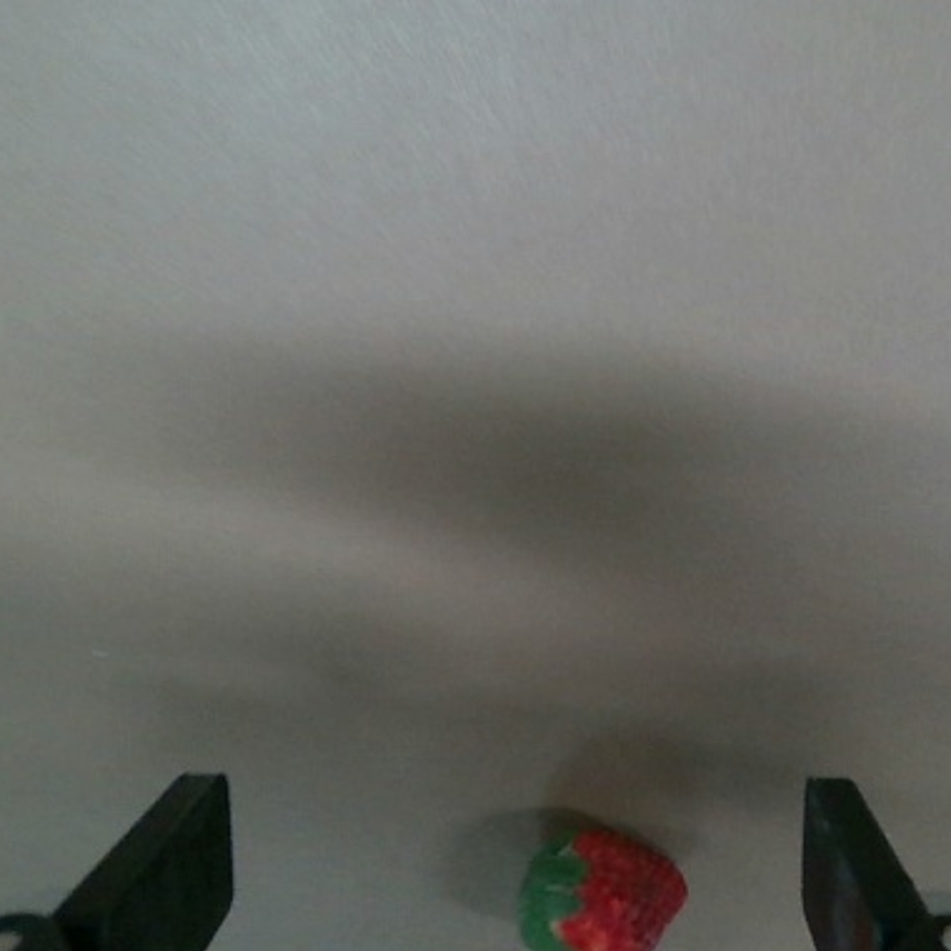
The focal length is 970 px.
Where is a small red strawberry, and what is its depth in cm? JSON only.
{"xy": [604, 894], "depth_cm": 21.2}
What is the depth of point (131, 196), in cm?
19.1
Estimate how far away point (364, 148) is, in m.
0.193
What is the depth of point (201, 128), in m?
0.189
